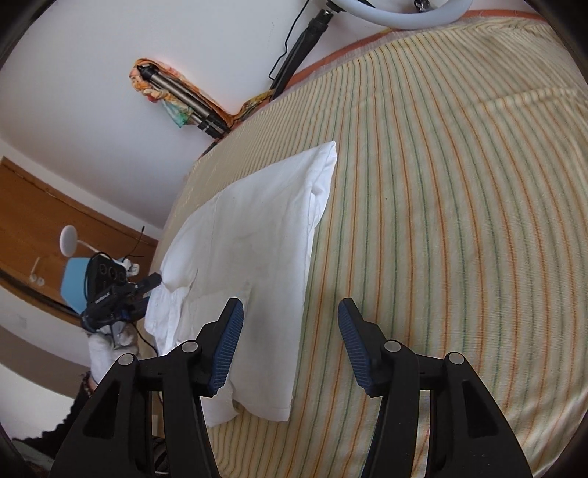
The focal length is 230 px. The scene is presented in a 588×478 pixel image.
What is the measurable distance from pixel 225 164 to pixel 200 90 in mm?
228

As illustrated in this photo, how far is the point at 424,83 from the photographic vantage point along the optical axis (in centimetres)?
15.4

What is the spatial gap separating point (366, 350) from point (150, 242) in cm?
185.8

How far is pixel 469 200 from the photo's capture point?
107 mm

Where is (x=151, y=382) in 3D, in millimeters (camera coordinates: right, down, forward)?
(-52, 53, 62)

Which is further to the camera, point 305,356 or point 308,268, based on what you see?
point 308,268

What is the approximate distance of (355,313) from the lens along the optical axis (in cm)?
10.2

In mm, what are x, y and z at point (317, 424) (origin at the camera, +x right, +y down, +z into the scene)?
(19, 123, 118)

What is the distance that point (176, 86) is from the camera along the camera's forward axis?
398 mm

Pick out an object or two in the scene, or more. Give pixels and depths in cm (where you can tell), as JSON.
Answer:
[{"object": "wooden panel", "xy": [37, 221]}, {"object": "folded tripod", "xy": [195, 103], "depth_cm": 44.5}]

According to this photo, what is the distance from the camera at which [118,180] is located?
3.184 feet

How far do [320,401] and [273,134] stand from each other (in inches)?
13.21

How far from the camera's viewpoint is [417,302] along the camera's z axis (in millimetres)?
114

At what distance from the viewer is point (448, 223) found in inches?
4.53

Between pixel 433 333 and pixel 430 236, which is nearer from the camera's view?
pixel 433 333

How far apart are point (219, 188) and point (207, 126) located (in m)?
0.27

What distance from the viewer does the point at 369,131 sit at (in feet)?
0.61

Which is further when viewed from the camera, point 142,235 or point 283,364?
point 142,235
